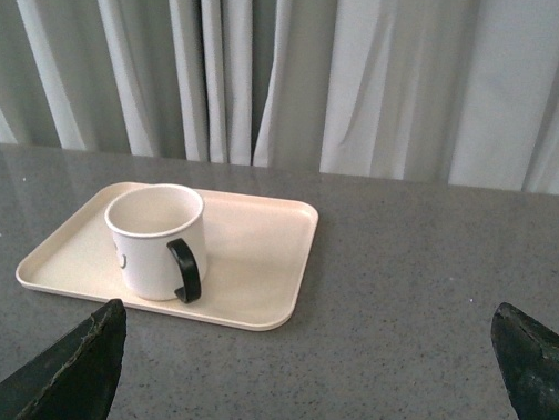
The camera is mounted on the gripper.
### From the camera, how far is pixel column 59, row 332, in cm?
about 41.1 cm

### From the camera, how far is pixel column 288, row 101, in cm?
about 66.0 cm

### From the camera, how far is pixel column 530, row 186, in cm?
about 63.4 cm

### From the camera, how far is pixel column 224, row 150, in cm?
about 73.1 cm

### From the camera, how far is pixel column 410, row 5, in cm?
about 52.6 cm

